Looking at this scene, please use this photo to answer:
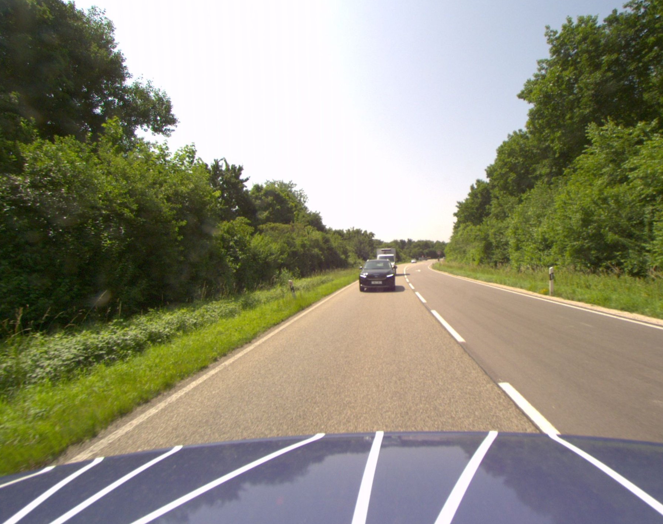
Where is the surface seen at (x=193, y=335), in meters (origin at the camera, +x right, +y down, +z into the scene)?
(-3.26, 1.79, 8.76)

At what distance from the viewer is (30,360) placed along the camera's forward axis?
5989 millimetres

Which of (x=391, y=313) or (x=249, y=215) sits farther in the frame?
(x=249, y=215)

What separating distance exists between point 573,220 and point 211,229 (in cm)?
1811

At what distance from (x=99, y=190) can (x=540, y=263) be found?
22548 millimetres

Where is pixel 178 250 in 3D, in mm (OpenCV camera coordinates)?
(-5738, -420, 13970)

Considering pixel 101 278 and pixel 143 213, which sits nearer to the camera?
pixel 101 278

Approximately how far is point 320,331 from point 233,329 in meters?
2.33

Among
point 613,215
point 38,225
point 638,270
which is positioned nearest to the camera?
point 38,225

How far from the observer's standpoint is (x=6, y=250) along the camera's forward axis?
28.3 ft

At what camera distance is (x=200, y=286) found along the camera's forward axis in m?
15.6

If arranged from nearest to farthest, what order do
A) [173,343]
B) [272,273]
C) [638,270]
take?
1. [173,343]
2. [638,270]
3. [272,273]

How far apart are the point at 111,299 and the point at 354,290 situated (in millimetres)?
11517

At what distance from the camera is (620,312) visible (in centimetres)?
787

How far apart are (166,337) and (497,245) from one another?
30649 millimetres

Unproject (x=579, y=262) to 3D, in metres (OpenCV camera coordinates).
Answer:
(12.92, 0.04, 15.73)

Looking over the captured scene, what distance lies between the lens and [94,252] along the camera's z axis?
1021 centimetres

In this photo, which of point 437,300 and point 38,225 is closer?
point 38,225

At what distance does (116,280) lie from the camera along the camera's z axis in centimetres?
1043

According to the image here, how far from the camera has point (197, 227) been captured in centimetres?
1404

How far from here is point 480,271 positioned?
28.1 m

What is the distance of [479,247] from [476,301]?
2971cm

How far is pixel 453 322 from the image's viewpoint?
842 centimetres
